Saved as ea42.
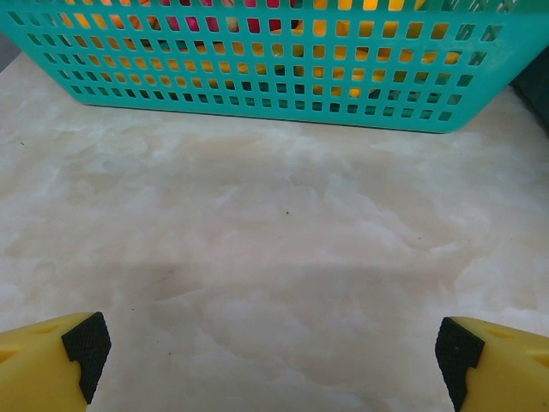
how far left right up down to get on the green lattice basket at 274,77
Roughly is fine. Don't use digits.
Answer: Right by zero centimetres, up by five centimetres
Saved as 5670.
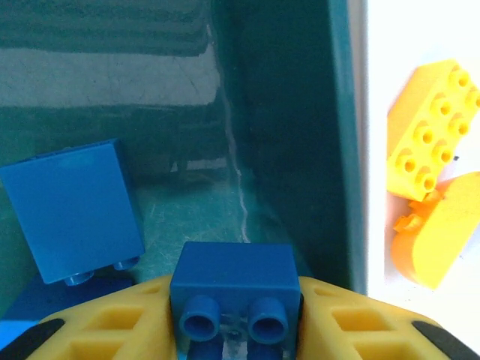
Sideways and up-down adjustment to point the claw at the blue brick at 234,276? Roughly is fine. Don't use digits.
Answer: Left by zero centimetres, up by two centimetres
